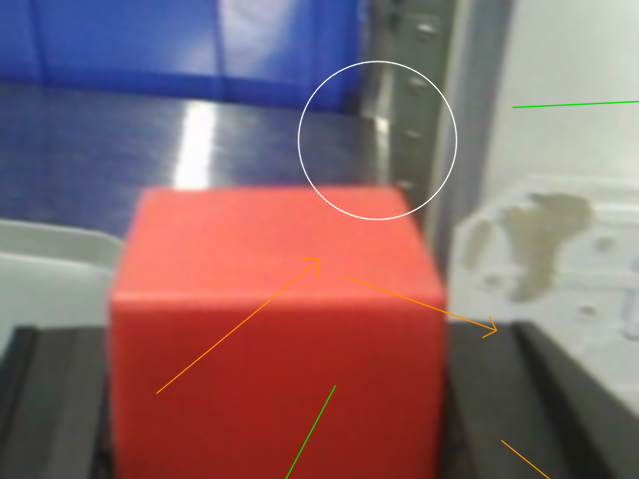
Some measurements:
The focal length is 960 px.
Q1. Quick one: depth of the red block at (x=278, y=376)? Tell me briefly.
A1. I'd estimate 9.6cm.

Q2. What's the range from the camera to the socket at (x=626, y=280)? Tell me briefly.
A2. Somewhere near 97.7cm.

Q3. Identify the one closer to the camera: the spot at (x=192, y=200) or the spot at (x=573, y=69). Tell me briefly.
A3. It's the spot at (x=192, y=200).

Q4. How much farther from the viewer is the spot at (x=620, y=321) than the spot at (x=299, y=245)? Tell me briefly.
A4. 89.5cm.

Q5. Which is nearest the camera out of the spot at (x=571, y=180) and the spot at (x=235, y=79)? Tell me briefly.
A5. Going with the spot at (x=235, y=79).

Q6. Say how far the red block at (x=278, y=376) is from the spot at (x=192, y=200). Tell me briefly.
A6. About 3.1cm, straight-line.

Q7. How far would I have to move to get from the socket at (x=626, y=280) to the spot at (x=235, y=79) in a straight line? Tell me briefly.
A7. approx 49.0cm

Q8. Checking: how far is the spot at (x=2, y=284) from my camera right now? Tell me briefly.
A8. Approximately 48.7cm.

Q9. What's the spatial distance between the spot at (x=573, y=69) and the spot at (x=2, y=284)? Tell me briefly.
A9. About 58.0cm, straight-line.

